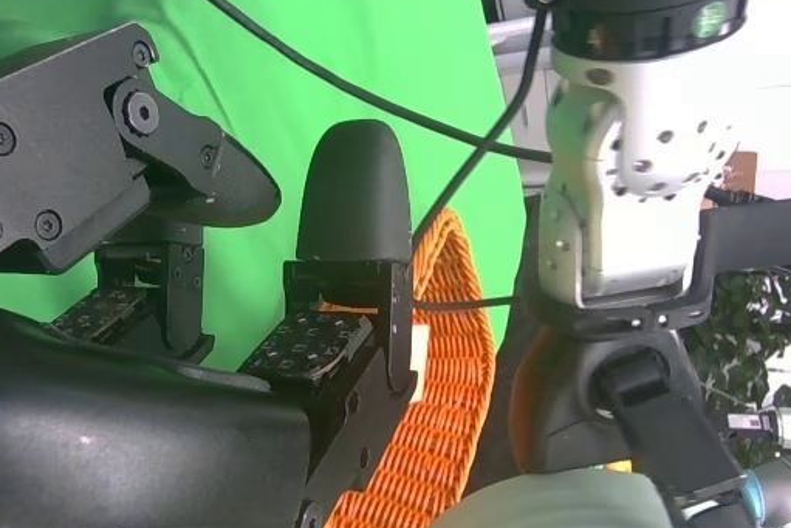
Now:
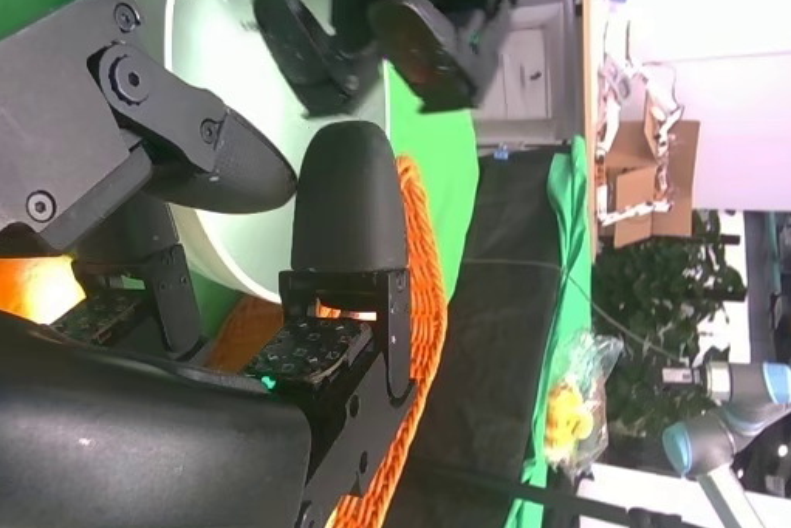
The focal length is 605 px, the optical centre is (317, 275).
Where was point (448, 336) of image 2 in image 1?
[498, 379]
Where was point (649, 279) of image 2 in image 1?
[710, 314]
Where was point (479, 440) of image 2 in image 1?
hidden
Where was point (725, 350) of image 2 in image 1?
out of view
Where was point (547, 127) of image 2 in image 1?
hidden
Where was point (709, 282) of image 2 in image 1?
[776, 316]
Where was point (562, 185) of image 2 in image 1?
hidden
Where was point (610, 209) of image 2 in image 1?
hidden
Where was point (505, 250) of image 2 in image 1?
hidden
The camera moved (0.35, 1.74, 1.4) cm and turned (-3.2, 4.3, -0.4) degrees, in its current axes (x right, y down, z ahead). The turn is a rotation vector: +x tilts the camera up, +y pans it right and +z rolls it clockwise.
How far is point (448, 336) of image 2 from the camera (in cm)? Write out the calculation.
Match in image 1: (498, 379)
Lens distortion: small
Corrected for the turn = (498, 379) rotated by (3.2, -4.3, 0.4) degrees = (448, 344)
Parallax in y = 344 - 336 = 8 px, too small to triangulate
Depth by eye ~ 108.9 cm
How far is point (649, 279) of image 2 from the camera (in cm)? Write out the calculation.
Match in image 1: (710, 314)
Lens distortion: small
Corrected for the turn = (710, 314) rotated by (3.2, -4.3, 0.4) degrees = (647, 282)
Parallax in y = 282 - 279 = 3 px, too small to triangulate
Depth by eye ~ 403.5 cm
